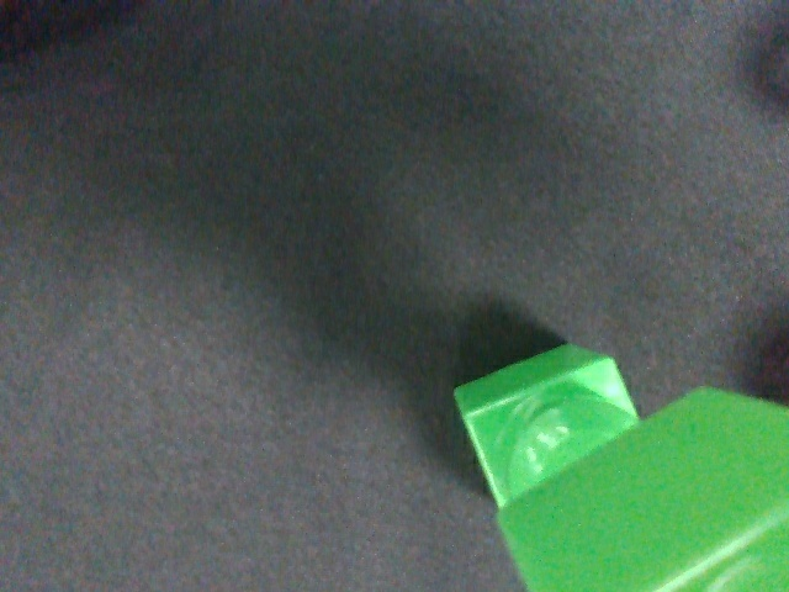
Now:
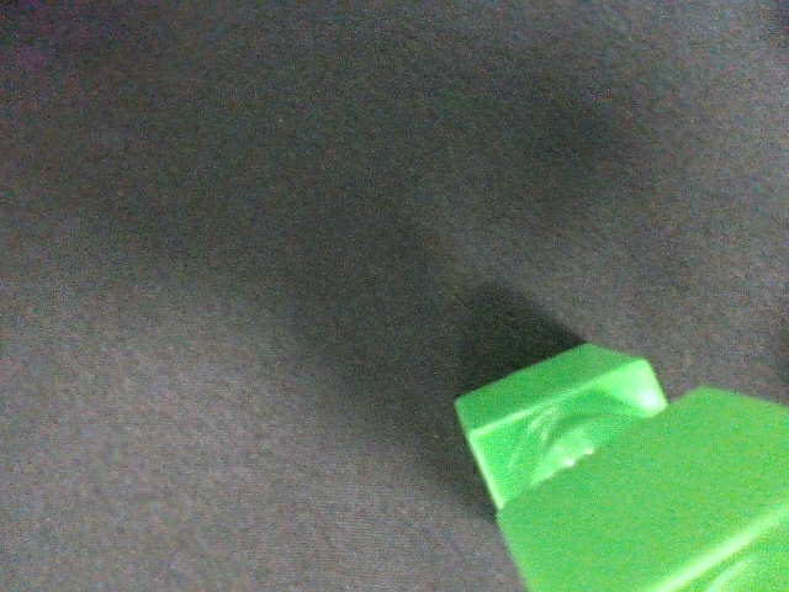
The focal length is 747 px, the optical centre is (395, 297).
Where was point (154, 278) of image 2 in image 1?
[199, 278]
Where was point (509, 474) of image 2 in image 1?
[497, 448]
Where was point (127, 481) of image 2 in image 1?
[171, 452]
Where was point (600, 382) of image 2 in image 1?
[575, 375]
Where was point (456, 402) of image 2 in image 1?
[455, 391]
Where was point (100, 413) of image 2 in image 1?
[149, 393]
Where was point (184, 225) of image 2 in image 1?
[225, 233]
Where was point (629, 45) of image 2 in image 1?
[611, 89]
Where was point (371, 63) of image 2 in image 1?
[390, 99]
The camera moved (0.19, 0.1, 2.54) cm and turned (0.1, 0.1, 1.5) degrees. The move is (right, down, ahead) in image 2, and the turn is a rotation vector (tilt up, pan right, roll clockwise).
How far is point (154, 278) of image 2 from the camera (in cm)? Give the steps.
Match in image 1: (199, 278)
Lens distortion: small
Corrected for the turn = (199, 278) rotated by (-0.1, -0.1, -1.5) degrees = (197, 284)
Shift in x = 197 - 154 = 43 px
Pixels from centre = 197 - 395 = -198 px
Depth = (focal length * move right - pixels from centre * move ahead) / shift = (747 * 0.19 - (-198) * 2.54) / 43 = (141.93 - (-502.92)) / 43 = 644.85 / 43 = 15.0 cm
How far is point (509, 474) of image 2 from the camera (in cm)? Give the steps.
Match in image 1: (497, 448)
Lens distortion: small
Corrected for the turn = (497, 448) rotated by (-0.1, -0.1, -1.5) degrees = (500, 447)
Shift in y = 447 - 474 = -27 px
Pixels from centre = 447 - 297 = 150 px
Depth = (focal length * move down - pixels from centre * move ahead) / shift = (747 * 0.1 - 150 * 2.54) / (-27) = (74.7 - 381) / (-27) = -306.3 / (-27) = 11.3 cm
